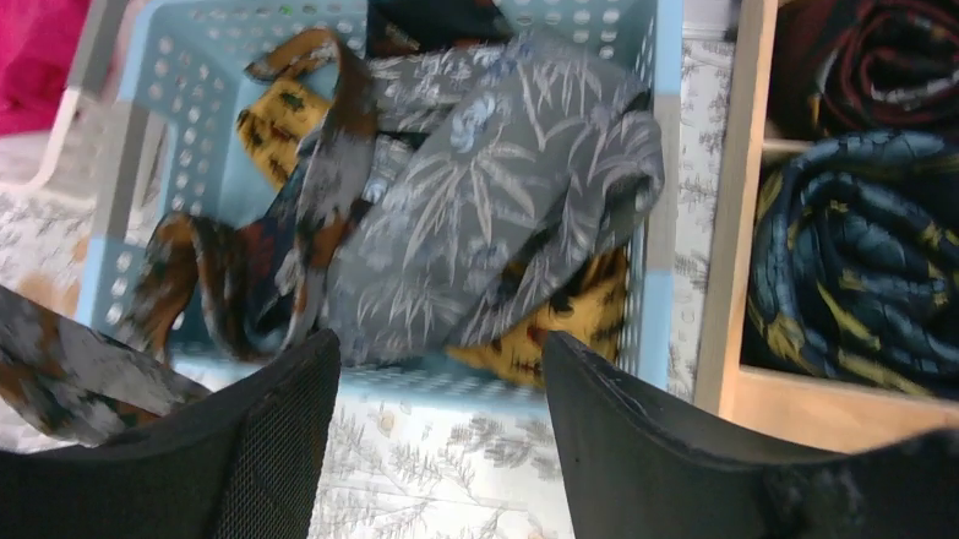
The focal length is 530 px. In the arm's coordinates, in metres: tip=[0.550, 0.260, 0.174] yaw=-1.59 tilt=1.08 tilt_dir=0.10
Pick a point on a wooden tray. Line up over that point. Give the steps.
Wooden tray: at (819, 412)
Spot straight below the gripper: (498, 358)
Offset right in the picture ≈ 0.160 m
Offset up in the picture ≈ -0.029 m
Picture right, in the arm's axes = (cos(yaw), sin(yaw)) = (cos(-1.59), sin(-1.59)) = (-0.019, -1.000)
Picture up, in the arm's axes = (-sin(yaw), cos(yaw)) = (1.000, -0.019)
Move = offset right × picture right + offset up × picture up = 0.160 × (-0.019, -1.000) + (-0.029) × (1.000, -0.019) = (-0.032, -0.159) m
Target = tip + move = (0.550, 0.260) + (-0.032, -0.159) = (0.518, 0.101) m
Distance to move = √((-0.032)² + (-0.159)²) = 0.162 m
Lined up to begin with (within 0.02 m)? 0.162 ≥ 0.02, so no
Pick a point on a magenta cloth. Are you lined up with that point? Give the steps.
Magenta cloth: at (1, 22)
Spot straight below the gripper: (498, 358)
Offset right in the picture ≈ -0.342 m
Offset up in the picture ≈ 0.235 m
Picture right, in the arm's axes = (cos(yaw), sin(yaw)) = (cos(-1.59), sin(-1.59)) = (-0.019, -1.000)
Picture up, in the arm's axes = (-sin(yaw), cos(yaw)) = (1.000, -0.019)
Move = offset right × picture right + offset up × picture up = -0.342 × (-0.019, -1.000) + 0.235 × (1.000, -0.019) = (0.241, 0.338) m
Target = tip + move = (0.550, 0.260) + (0.241, 0.338) = (0.791, 0.598) m
Distance to move = √(0.241² + 0.338²) = 0.415 m
Lined up (within 0.02 m)? 0.415 ≥ 0.02, so no
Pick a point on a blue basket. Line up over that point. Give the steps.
Blue basket: at (207, 31)
Spot straight below the gripper: (498, 358)
Offset right in the picture ≈ -0.172 m
Offset up in the picture ≈ 0.200 m
Picture right, in the arm's axes = (cos(yaw), sin(yaw)) = (cos(-1.59), sin(-1.59)) = (-0.019, -1.000)
Picture up, in the arm's axes = (-sin(yaw), cos(yaw)) = (1.000, -0.019)
Move = offset right × picture right + offset up × picture up = -0.172 × (-0.019, -1.000) + 0.200 × (1.000, -0.019) = (0.203, 0.168) m
Target = tip + move = (0.550, 0.260) + (0.203, 0.168) = (0.753, 0.428) m
Distance to move = √(0.203² + 0.168²) = 0.264 m
Lined up to begin with (within 0.02 m)? 0.264 ≥ 0.02, so no
